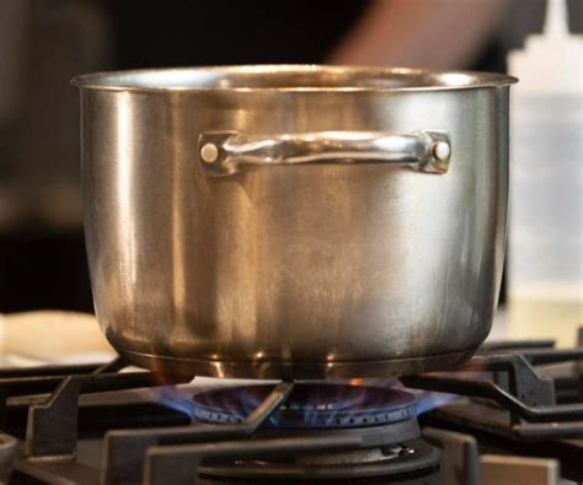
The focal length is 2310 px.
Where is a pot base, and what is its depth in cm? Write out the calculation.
Position in the image: (295, 367)
Edges: (128, 362), (475, 350)
Span in the image = sqrt((475 - 128)**2 + (362 - 350)**2) = 347 px
Real span ~ 16.4 cm
Depth = focal length * real span / span in the image = 2310 * 16.4 / 347 = 109.2 cm
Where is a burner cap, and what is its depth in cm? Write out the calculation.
Position in the image: (309, 405)
Edges: (196, 405), (415, 405)
Span in the image = 415 - 196 = 219 px
Real span ~ 10.7 cm
Depth = focal length * real span / span in the image = 2310 * 10.7 / 219 = 112.9 cm
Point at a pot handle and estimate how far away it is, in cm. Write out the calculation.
Position in the image: (324, 150)
Edges: (198, 152), (449, 147)
Span in the image = sqrt((449 - 198)**2 + (152 - 147)**2) = 251 px
Real span ~ 11.3 cm
Depth = focal length * real span / span in the image = 2310 * 11.3 / 251 = 104.0 cm
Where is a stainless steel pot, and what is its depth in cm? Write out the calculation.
Position in the image: (295, 217)
Edges: (85, 214), (502, 217)
Span in the image = sqrt((502 - 85)**2 + (217 - 214)**2) = 417 px
Real span ~ 19.4 cm
Depth = focal length * real span / span in the image = 2310 * 19.4 / 417 = 107.5 cm
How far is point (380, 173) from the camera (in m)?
1.056
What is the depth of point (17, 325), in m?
1.453
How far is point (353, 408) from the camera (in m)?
1.123
